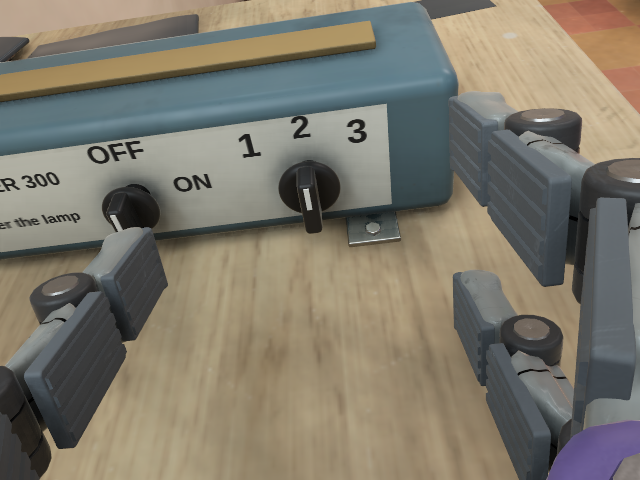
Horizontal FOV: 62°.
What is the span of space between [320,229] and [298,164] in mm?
28

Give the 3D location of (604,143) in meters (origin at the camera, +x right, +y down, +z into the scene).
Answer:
(0.145, -0.049, 0.272)

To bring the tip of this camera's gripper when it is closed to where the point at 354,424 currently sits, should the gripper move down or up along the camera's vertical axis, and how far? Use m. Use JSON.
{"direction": "down", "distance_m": 0.056}

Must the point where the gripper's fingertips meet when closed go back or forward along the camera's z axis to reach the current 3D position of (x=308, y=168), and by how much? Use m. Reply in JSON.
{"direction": "forward", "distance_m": 0.064}

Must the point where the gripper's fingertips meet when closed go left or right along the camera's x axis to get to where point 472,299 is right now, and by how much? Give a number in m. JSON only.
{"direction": "right", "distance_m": 0.048}

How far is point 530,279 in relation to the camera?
216 millimetres

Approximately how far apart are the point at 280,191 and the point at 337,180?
24 millimetres

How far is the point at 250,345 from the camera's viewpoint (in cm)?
21.1

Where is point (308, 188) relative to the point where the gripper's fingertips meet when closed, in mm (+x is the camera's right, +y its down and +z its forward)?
(1, -26, 57)

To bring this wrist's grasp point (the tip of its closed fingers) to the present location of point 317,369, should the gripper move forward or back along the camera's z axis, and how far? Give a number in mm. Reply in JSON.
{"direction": "forward", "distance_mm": 52}

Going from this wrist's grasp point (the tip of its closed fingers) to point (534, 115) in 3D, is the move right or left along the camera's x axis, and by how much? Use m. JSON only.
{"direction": "right", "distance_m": 0.049}

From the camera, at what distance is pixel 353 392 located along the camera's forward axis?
190 mm

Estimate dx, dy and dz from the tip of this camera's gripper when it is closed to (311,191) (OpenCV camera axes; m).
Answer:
(0.002, -0.025, 0.058)

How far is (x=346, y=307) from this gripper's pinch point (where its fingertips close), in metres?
0.076

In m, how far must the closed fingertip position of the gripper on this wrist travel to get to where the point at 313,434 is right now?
0.069

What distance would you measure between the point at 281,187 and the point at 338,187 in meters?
0.023

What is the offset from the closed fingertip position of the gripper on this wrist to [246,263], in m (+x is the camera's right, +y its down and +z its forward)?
(-0.029, 0.004, 0.097)

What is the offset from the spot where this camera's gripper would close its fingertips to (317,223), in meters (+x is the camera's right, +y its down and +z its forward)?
(0.004, -0.013, 0.070)

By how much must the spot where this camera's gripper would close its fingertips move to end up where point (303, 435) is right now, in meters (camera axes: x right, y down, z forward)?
(-0.001, 0.060, 0.034)

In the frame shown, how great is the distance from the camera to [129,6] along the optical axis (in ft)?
4.111
